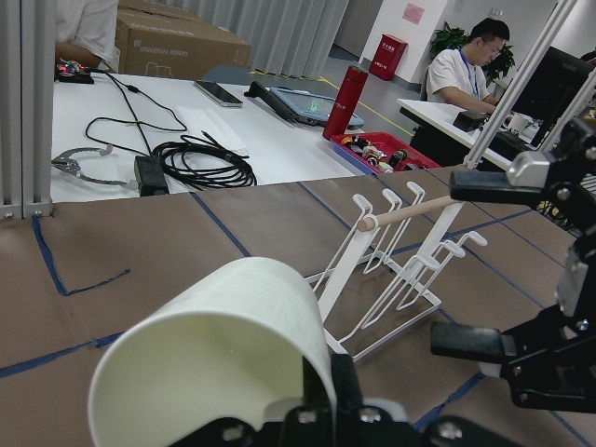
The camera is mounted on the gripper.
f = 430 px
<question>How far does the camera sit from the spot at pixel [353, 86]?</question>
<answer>125.2 centimetres.</answer>
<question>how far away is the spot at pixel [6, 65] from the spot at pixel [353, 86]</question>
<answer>97.3 centimetres.</answer>
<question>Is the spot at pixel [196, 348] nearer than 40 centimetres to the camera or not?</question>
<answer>Yes.</answer>
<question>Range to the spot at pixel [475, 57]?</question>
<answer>253.0 centimetres.</answer>
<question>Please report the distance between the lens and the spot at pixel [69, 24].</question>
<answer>134.4 centimetres.</answer>
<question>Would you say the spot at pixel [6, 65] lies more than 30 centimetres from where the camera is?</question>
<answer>Yes.</answer>
